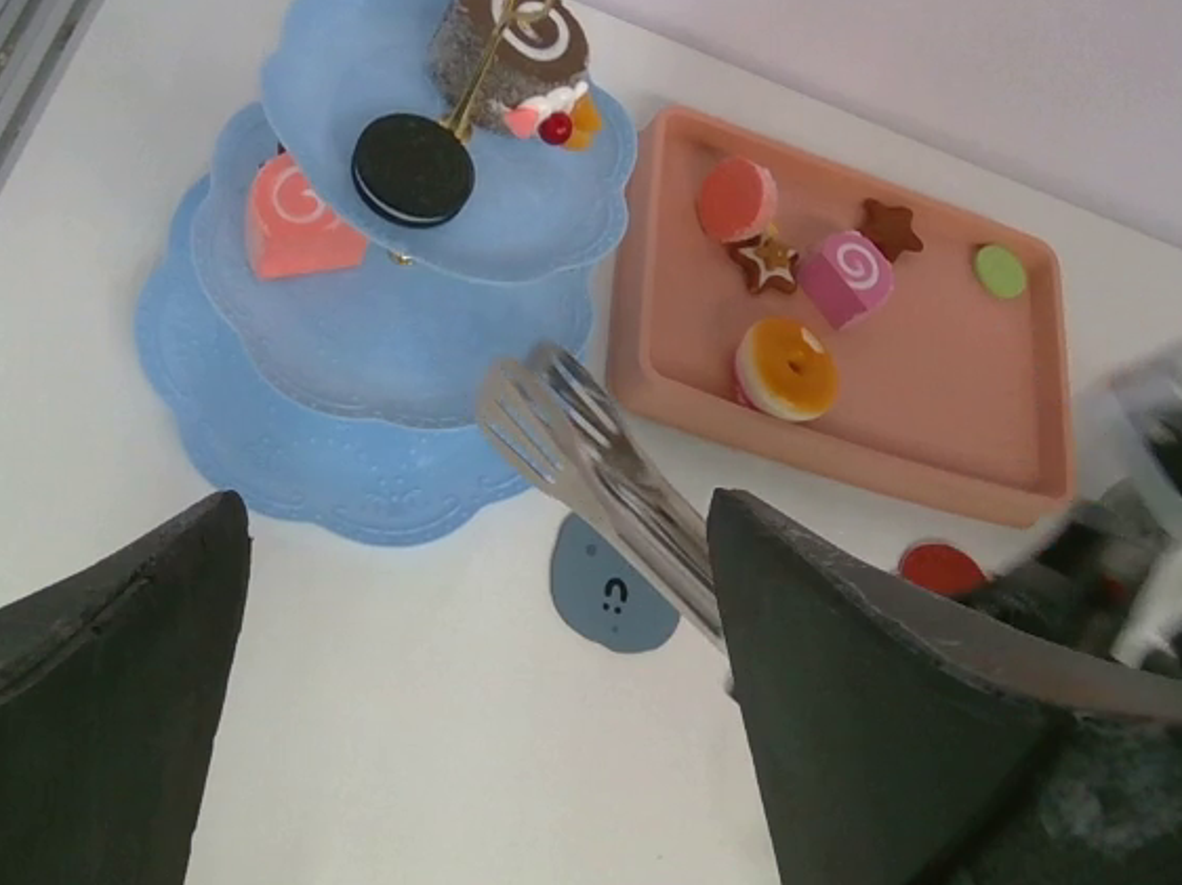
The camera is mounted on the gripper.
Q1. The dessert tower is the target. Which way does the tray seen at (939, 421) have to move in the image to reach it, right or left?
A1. left

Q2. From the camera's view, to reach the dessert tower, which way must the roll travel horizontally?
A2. left

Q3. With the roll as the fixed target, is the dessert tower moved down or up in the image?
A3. up

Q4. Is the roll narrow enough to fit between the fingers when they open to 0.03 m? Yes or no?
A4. no

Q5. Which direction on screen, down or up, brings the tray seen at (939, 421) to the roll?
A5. up

